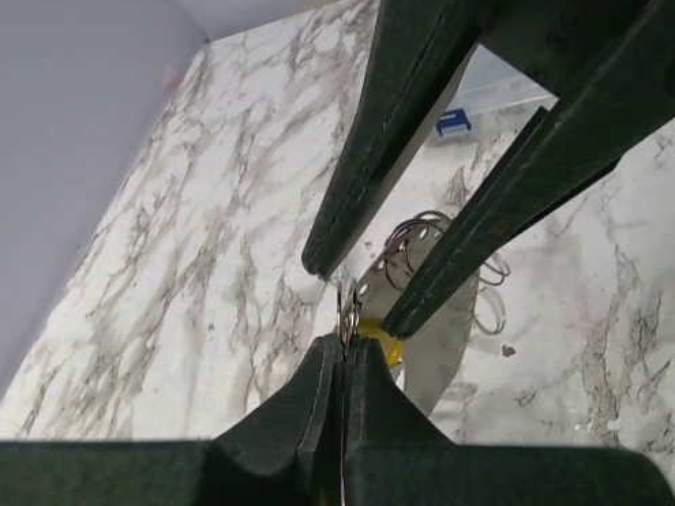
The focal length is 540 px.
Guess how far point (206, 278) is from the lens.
roughly 21.1 in
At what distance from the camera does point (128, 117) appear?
roughly 30.3 in
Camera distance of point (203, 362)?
roughly 18.7 in
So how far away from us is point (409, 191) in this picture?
roughly 17.9 in
